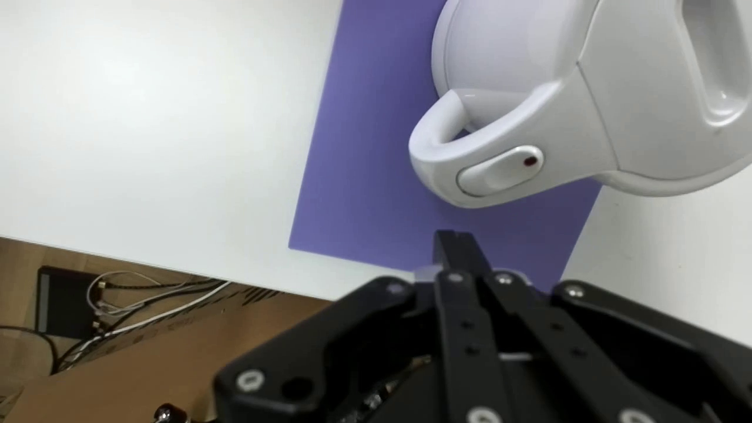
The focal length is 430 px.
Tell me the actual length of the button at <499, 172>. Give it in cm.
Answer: 3.8 cm.
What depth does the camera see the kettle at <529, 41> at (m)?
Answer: 0.191 m.
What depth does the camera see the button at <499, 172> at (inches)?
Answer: 7.3 in.
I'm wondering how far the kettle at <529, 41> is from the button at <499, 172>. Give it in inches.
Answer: 2.4 in.
